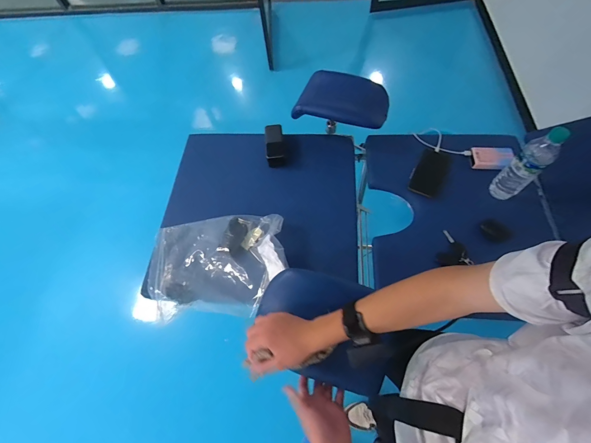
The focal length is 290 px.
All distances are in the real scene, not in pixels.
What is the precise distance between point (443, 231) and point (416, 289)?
425 mm

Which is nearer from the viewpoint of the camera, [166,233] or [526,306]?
[526,306]

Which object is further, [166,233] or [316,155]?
[316,155]

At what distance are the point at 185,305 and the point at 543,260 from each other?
67.4 cm

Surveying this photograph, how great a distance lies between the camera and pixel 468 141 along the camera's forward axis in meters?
0.88

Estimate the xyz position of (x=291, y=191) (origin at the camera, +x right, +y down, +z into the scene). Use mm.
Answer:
(-13, -90, 885)

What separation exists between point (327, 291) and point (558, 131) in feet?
1.99

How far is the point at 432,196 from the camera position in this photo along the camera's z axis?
0.82m

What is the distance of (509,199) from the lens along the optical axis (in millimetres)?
798

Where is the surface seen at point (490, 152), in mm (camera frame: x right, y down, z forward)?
(561, -200, 840)

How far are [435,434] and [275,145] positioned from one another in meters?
0.75

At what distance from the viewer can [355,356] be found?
460 millimetres

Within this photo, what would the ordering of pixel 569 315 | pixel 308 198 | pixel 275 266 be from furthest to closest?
pixel 308 198 → pixel 275 266 → pixel 569 315

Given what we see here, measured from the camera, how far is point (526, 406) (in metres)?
0.28

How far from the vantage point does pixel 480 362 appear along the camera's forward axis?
0.43m

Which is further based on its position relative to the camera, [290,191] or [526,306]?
[290,191]

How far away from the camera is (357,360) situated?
0.46 metres

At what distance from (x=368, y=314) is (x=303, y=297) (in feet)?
0.62

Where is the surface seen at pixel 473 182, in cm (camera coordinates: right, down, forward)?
(51.2, -11.2, 84.1)

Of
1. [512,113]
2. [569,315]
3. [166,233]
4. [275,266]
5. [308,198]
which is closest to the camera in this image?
[569,315]

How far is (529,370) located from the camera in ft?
0.95

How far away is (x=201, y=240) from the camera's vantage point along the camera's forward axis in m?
0.78

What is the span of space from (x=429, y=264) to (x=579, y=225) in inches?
15.44
